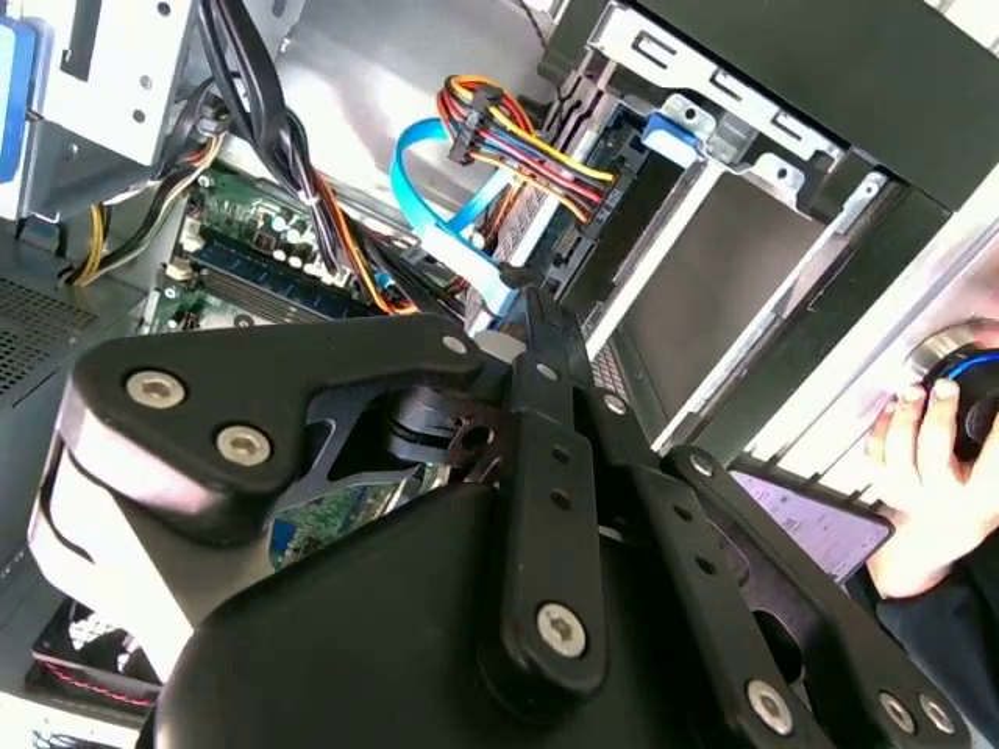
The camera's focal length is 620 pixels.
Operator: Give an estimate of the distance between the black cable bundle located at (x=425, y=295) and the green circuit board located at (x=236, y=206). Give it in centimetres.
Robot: about 12.5 cm
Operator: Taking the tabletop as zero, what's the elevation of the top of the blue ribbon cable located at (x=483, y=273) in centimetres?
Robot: about 20.4 cm
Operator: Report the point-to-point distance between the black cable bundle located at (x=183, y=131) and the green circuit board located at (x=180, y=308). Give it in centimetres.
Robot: about 13.9 cm
